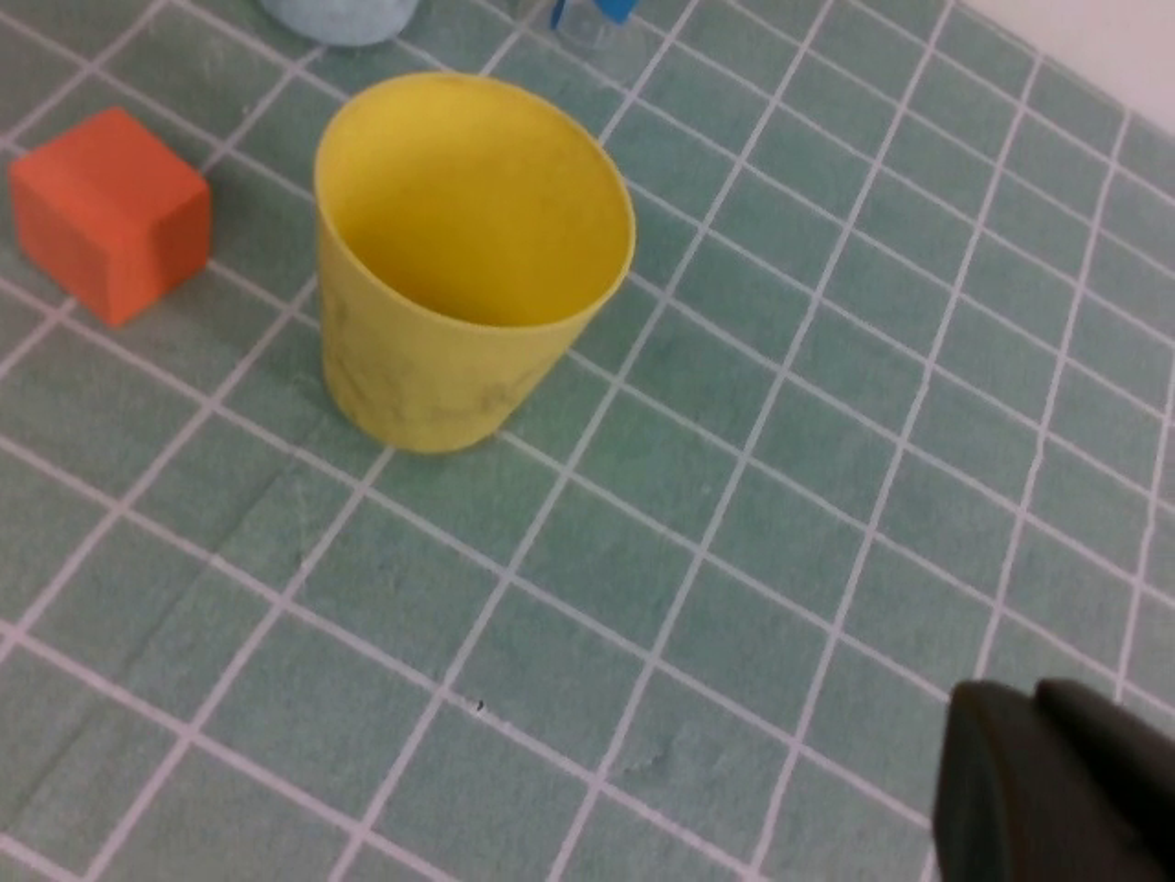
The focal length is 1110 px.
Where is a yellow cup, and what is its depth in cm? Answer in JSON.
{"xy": [469, 276], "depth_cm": 34.2}
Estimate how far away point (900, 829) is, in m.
0.331
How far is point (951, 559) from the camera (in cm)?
38.4
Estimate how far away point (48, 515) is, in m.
0.292
